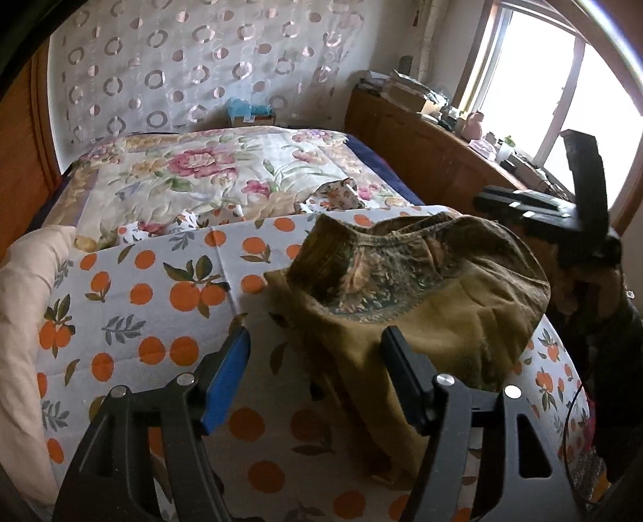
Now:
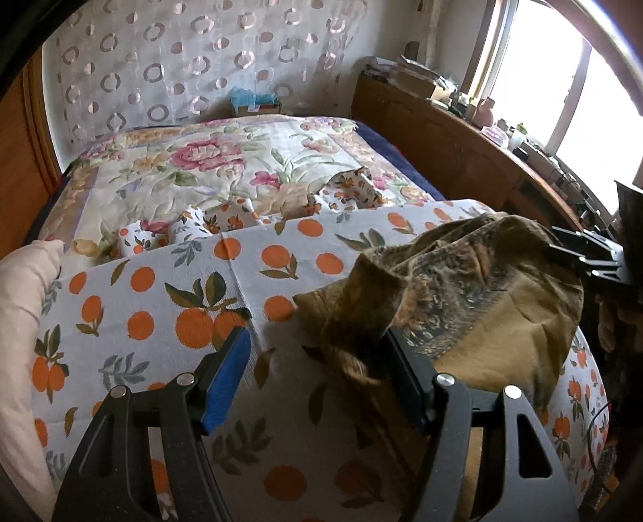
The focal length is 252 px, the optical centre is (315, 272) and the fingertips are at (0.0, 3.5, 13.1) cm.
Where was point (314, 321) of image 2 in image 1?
[278, 292]
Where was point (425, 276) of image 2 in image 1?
[378, 255]
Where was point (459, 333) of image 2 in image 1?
[406, 307]
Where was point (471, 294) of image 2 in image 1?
[423, 279]
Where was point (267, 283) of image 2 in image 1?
[245, 265]
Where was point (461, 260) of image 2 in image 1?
[414, 250]
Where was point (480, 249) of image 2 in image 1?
[433, 243]
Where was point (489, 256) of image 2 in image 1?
[443, 250]
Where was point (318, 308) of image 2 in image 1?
[282, 282]
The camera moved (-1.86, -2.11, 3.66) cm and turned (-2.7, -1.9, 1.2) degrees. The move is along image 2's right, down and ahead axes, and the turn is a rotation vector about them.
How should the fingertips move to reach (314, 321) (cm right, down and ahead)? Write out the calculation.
Same point in image 1: (278, 292)
Lens distortion: small
Corrected for the turn = (278, 292) rotated by (2.7, 1.9, -1.2) degrees = (287, 281)
Parallax in y = 281 − 321 = -40 px
Pixels from centre = 281 − 272 = 9 px
Depth = (focal length × move down − pixels from centre × move ahead) / parallax = (252 × (-2.11) − 9 × 3.66) / (-40) = (-531.72 − 32.94) / (-40) = -564.66 / (-40) = 14.1 cm
Right of the camera = (x − centre x) × depth / focal length = (314 − 315) × 14.1 / 252 = -0.1 cm
Down from the camera = (y − centre y) × depth / focal length = (321 − 272) × 14.1 / 252 = 2.7 cm
Offset = (right, down, depth) − fingertips = (-0.1, 2.7, 14.1) − (0.0, 3.5, 13.1) = (-0.1, -0.8, 1.0) cm
Is that point where the fingertips would close? maybe
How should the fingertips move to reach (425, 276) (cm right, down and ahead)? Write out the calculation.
Same point in image 1: (378, 255)
Lens distortion: too large to triangulate
Depth by eye ≈ 15.3 cm
Right of the camera ≈ 7.2 cm
Down from the camera ≈ 0.3 cm
Offset = (right, down, depth) − fingertips = (7.2, 0.3, 15.3) − (0.0, 3.5, 13.1) = (7.2, -3.2, 2.2) cm
Is that point where the fingertips would close? no
